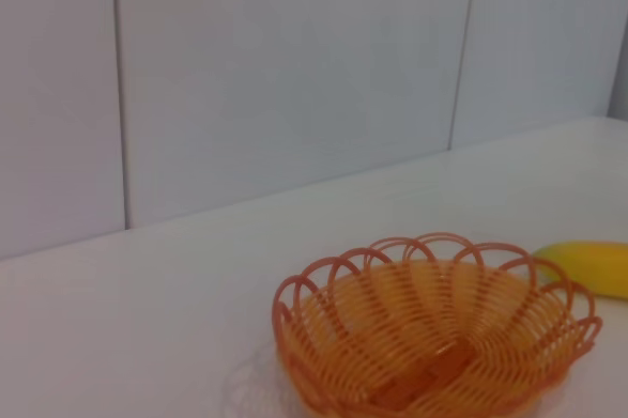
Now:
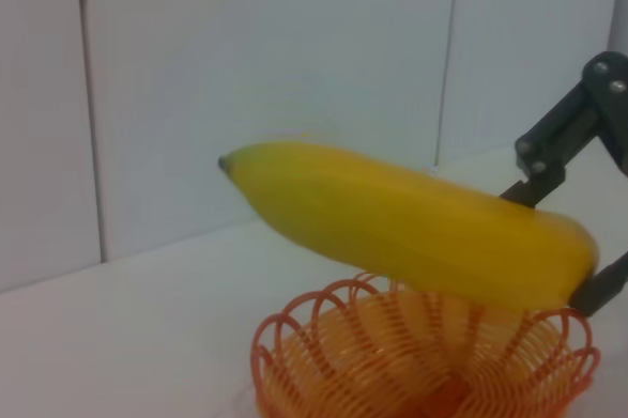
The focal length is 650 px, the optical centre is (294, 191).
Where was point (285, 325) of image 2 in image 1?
[303, 286]
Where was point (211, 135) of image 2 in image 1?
[233, 110]
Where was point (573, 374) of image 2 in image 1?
[576, 341]
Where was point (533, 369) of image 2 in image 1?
[537, 337]
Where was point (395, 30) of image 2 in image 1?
[414, 15]
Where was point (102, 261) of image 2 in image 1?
[126, 227]
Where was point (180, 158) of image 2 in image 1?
[203, 131]
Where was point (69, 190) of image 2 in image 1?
[97, 157]
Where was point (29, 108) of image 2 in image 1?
[63, 76]
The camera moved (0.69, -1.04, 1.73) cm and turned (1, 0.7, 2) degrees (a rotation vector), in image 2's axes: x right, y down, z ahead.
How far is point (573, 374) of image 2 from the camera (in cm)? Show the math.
In image 1: (576, 341)
Lens distortion: small
Without the rotation = (576, 341) rotated by (-1, -0.7, -2) degrees = (573, 342)
Disparity in y = 342 - 374 = -32 px
Pixels from centre = 342 - 191 = 151 px
Depth = (focal length * move down - pixels from centre * move ahead) / disparity = (650 * (-1.04) - 151 * 1.73) / (-32) = (-676 - 261.23) / (-32) = -937.23 / (-32) = 29.3 cm
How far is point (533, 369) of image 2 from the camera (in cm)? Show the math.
In image 1: (537, 337)
Lens distortion: small
Without the rotation = (537, 337) rotated by (-1, -0.7, -2) degrees = (534, 340)
Disparity in y = 340 - 369 = -29 px
Pixels from centre = 340 - 191 = 149 px
Depth = (focal length * move down - pixels from centre * move ahead) / disparity = (650 * (-1.04) - 149 * 1.73) / (-29) = (-676 - 257.77) / (-29) = -933.77 / (-29) = 32.2 cm
